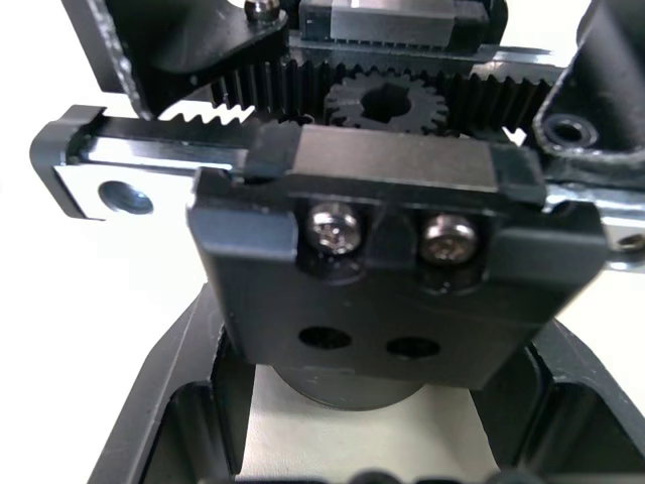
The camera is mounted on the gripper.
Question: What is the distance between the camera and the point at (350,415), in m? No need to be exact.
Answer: about 0.09 m

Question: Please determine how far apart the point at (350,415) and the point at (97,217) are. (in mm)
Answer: about 66 mm

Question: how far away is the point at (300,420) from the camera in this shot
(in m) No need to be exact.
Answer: about 0.09 m

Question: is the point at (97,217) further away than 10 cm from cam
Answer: no

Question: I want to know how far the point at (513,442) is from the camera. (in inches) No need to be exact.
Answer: about 3 in

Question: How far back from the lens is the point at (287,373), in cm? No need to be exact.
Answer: about 9 cm

